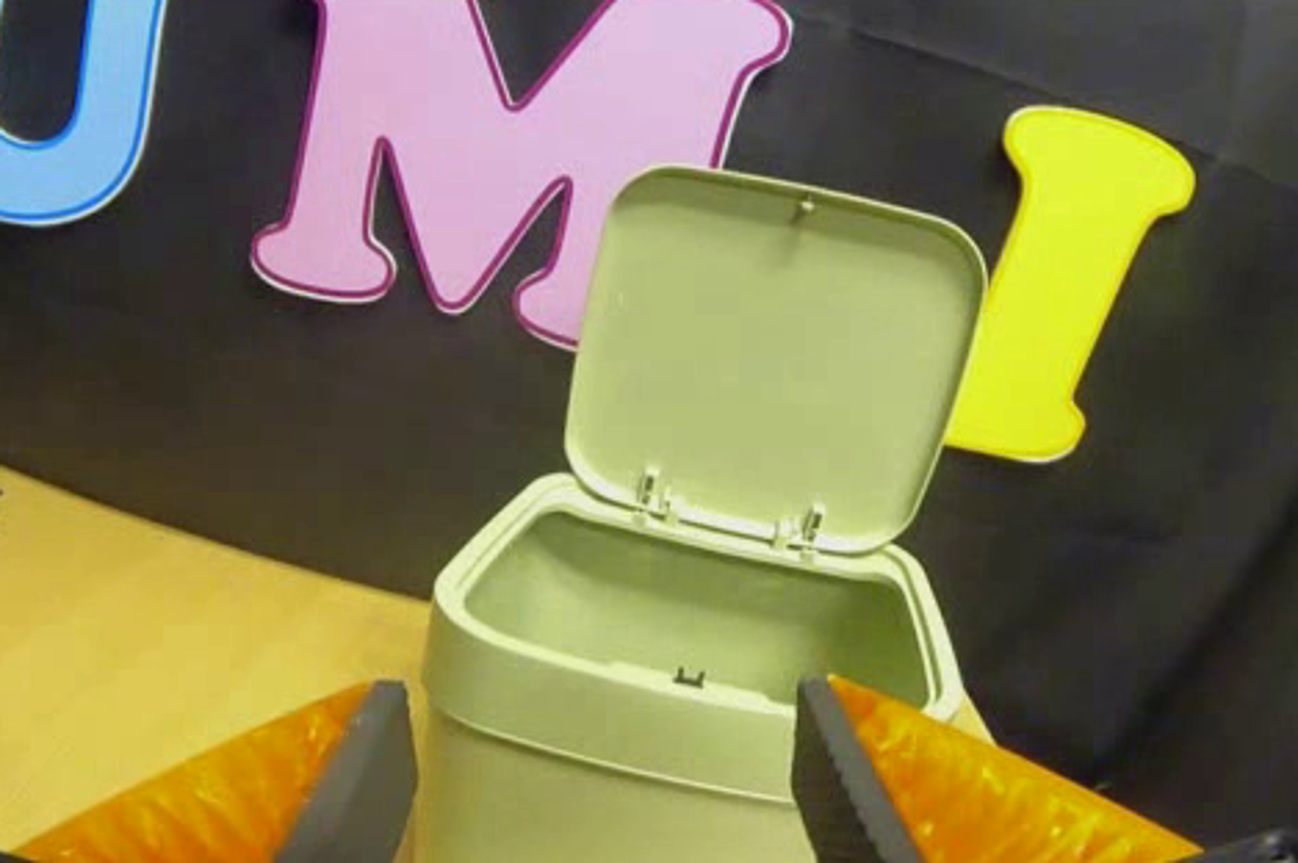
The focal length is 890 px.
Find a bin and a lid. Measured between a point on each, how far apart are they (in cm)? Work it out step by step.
Bin: pixel (684, 573), depth: about 46.7 cm
Lid: pixel (784, 297), depth: about 42.2 cm
Difference in the image plane: about 17.5 cm
Depth difference = 46.7 - 42.2 = 4.5 cm
Total distance = sqrt(difference in the image plane^2 + depth difference^2) = sqrt(17.5^2 + 4.5^2) = 18.1 cm
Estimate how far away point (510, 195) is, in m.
0.60
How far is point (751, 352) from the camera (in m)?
0.43
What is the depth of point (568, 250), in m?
0.61
